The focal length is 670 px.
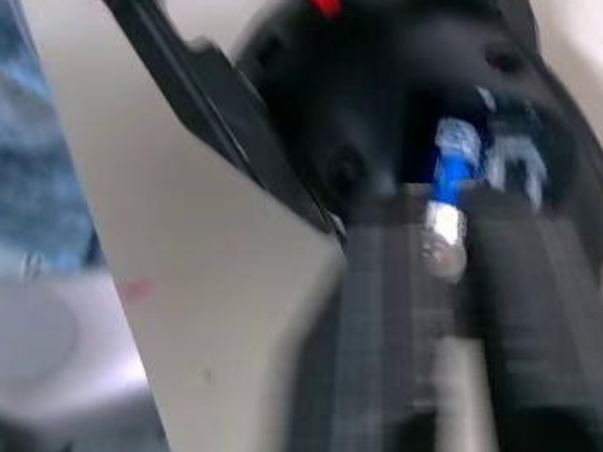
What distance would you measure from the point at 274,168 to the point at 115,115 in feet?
0.267

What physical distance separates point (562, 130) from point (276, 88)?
0.067 meters

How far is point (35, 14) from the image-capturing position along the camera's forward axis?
0.243m

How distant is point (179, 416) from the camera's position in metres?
0.161

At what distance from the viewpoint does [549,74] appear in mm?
138

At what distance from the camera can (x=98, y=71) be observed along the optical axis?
0.221 meters

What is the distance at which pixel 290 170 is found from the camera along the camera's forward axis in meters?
0.151

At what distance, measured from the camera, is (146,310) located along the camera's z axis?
176 mm

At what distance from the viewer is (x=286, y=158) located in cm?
15.2

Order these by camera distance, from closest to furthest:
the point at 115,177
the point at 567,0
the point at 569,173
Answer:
1. the point at 569,173
2. the point at 567,0
3. the point at 115,177

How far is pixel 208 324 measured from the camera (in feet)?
0.550

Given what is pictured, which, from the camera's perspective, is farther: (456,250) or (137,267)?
(137,267)

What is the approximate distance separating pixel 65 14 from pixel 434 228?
7.98 inches

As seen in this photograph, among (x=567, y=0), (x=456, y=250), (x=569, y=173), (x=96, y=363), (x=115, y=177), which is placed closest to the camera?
(x=456, y=250)

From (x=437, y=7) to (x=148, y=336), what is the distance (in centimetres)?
10.6

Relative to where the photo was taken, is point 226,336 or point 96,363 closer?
point 226,336

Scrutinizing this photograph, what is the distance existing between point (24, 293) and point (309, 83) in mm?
268

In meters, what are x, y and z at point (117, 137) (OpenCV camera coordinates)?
(-0.054, -0.027, 0.206)

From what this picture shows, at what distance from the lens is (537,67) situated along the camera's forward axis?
0.451 ft

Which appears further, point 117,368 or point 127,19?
point 117,368

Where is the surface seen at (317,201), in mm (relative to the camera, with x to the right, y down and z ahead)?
(4, -6, 151)

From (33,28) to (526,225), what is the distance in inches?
8.39

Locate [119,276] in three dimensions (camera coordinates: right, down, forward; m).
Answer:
(-0.047, 0.013, 0.183)
